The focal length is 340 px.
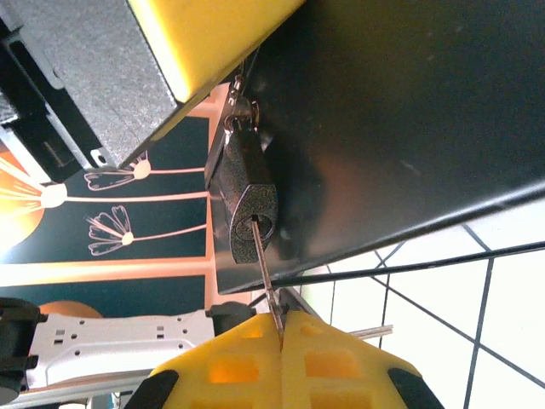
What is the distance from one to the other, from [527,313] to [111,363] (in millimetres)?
397

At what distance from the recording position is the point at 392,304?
1.046ft

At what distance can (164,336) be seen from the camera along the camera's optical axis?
41.2 cm

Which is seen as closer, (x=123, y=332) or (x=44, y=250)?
(x=123, y=332)

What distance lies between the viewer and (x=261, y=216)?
11.8 cm

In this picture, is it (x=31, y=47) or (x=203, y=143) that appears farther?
(x=203, y=143)

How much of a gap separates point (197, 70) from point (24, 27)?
0.161 ft

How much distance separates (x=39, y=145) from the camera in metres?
0.10

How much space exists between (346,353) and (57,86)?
97 millimetres

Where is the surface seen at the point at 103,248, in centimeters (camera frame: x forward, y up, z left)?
(69.1, -8.3, 34.9)

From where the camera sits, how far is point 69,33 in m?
0.07

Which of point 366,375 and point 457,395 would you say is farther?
point 457,395

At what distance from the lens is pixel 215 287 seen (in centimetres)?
78.5

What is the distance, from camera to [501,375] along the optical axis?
0.21 m

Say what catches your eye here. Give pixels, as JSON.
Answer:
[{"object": "box", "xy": [409, 111]}, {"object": "key", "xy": [265, 268]}, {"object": "padlock", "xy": [245, 192]}]

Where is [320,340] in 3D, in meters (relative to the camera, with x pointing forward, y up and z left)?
(0.074, -0.029, -0.011)

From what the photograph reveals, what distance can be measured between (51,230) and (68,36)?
0.71 metres

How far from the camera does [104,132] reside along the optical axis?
0.282 ft
